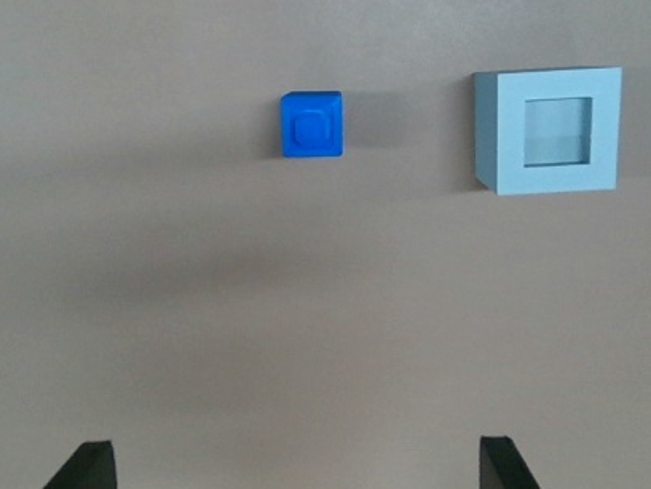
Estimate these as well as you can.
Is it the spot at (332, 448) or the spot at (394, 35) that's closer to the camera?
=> The spot at (394, 35)
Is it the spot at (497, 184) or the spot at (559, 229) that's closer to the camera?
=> The spot at (497, 184)
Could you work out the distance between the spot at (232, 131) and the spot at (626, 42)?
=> 0.341 meters
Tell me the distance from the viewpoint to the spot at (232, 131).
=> 0.530 meters
